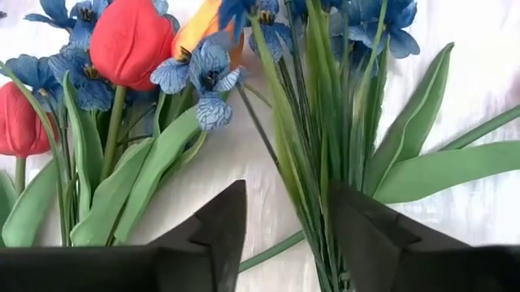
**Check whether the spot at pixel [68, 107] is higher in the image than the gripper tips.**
Yes.

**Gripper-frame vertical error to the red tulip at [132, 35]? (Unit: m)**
The up/down offset of the red tulip at [132, 35] from the tool axis, in the end effector's frame, is 0.062 meters up.

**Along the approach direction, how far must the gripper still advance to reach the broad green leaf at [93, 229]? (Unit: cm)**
Around 1.3 centimeters to go.

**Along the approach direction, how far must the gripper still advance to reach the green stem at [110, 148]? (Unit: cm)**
Around 3.2 centimeters to go.

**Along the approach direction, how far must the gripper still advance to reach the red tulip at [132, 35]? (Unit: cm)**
Around 3.9 centimeters to go.

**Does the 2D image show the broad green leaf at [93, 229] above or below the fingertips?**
In the 2D image, the broad green leaf at [93, 229] is below the fingertips.

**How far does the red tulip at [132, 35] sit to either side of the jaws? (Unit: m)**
From here, 0.073 meters to the left.

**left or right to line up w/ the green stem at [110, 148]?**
Left, that's it.

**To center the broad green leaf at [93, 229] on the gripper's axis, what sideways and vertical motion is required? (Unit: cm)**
Move 9.7 centimeters to the left and 3.0 centimeters down.

